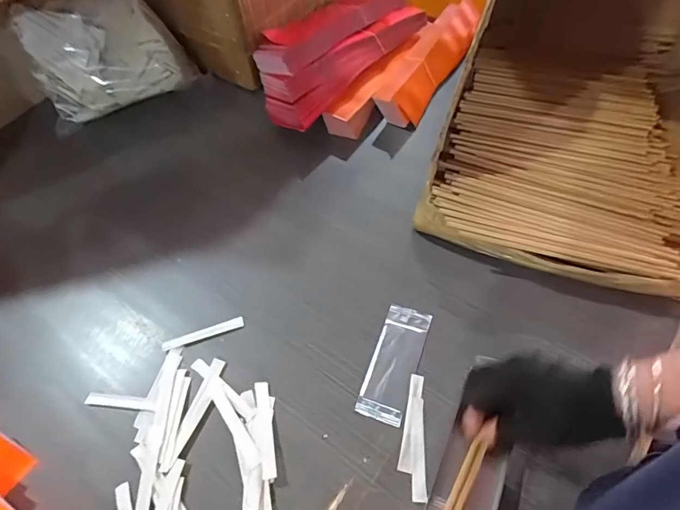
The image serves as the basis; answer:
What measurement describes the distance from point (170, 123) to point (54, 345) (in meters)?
0.345

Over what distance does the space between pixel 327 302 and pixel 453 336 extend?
144 millimetres

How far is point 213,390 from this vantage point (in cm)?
45.2

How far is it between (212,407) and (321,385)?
112mm

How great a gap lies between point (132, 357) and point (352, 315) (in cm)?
24.9

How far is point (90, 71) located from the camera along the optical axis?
0.634 metres

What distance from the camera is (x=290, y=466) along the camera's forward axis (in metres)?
0.413

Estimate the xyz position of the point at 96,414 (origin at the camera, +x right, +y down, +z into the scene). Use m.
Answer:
(-0.252, 0.166, 0.451)

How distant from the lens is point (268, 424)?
43.2 cm

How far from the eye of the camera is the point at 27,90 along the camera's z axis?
28.44 inches

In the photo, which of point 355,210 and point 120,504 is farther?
point 355,210

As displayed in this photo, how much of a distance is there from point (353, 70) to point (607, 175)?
364 mm

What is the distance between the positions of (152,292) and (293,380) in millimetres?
212

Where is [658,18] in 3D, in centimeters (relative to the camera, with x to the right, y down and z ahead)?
(45.7, -33.9, 62.6)

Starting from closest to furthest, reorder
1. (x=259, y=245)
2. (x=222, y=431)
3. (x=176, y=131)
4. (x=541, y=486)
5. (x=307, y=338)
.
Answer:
(x=541, y=486) → (x=222, y=431) → (x=307, y=338) → (x=259, y=245) → (x=176, y=131)

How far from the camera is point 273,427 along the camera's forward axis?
43.1 cm

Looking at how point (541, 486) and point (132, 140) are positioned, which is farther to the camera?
point (132, 140)

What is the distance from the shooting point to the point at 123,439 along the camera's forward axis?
1.435 feet

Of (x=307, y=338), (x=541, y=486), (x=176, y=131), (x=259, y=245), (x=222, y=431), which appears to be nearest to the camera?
(x=541, y=486)

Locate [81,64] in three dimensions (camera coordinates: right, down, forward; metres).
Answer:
(-0.373, -0.275, 0.629)

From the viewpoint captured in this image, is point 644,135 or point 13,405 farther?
point 644,135

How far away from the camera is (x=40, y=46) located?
2.012ft

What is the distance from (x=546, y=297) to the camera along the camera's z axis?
48.7cm
